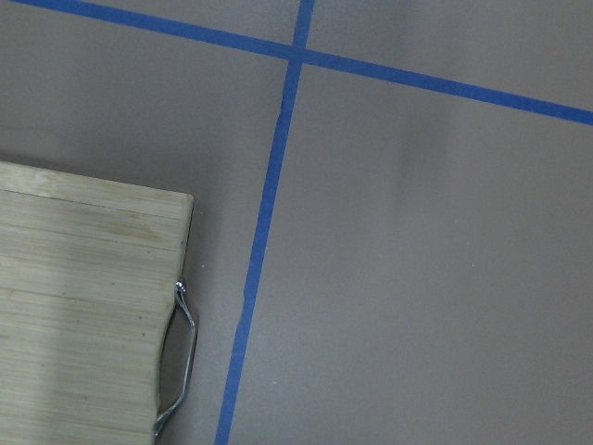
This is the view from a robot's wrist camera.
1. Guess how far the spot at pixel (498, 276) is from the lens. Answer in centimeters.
33.9 cm
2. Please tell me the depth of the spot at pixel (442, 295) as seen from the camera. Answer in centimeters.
33.7 cm
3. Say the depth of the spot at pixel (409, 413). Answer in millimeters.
340 mm
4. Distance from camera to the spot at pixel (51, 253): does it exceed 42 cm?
Nope
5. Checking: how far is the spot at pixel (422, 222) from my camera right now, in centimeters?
33.3 cm
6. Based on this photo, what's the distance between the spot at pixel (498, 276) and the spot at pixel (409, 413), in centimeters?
12.9 cm
